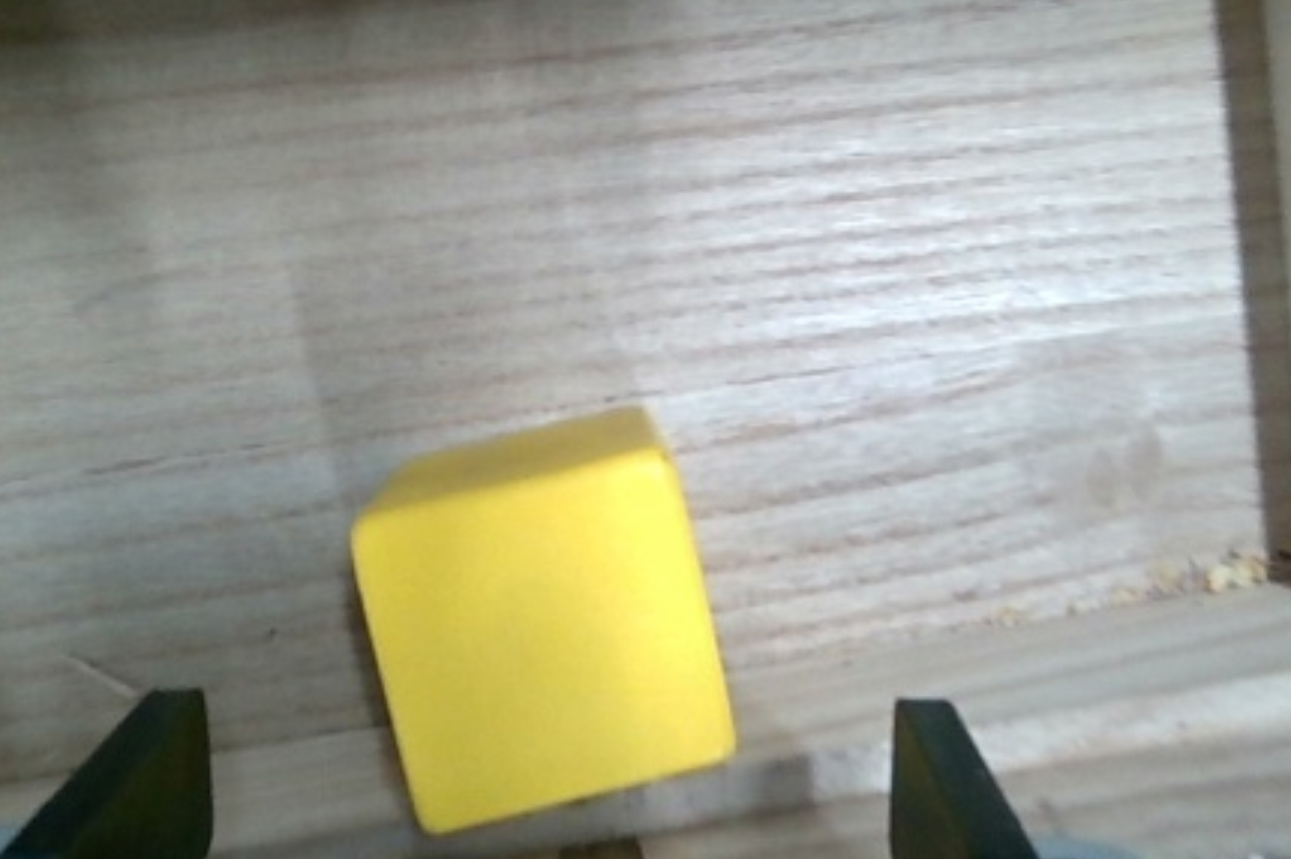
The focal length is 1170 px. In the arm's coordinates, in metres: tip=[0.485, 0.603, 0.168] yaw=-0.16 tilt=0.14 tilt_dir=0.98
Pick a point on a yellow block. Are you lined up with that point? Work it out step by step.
Yellow block: at (526, 563)
Spot straight below the gripper: (561, 710)
Error right in the image ≈ -0.005 m
Error up in the image ≈ 0.023 m
Image right, in the arm's axes = (cos(yaw), sin(yaw)) = (cos(-0.16), sin(-0.16)) = (0.987, -0.159)
Image up, in the arm's axes = (-sin(yaw), cos(yaw)) = (0.159, 0.987)
Move = error right · image right + error up · image up = -0.005 · (0.987, -0.159) + 0.023 · (0.159, 0.987) = (-0.001, 0.023) m
Goal = tip + move = (0.485, 0.603) + (-0.001, 0.023) = (0.484, 0.626) m
Length of the move = √((-0.001)² + 0.023²) = 0.023 m
Lined up (within 0.02 m)? 0.023 ≥ 0.02, so no
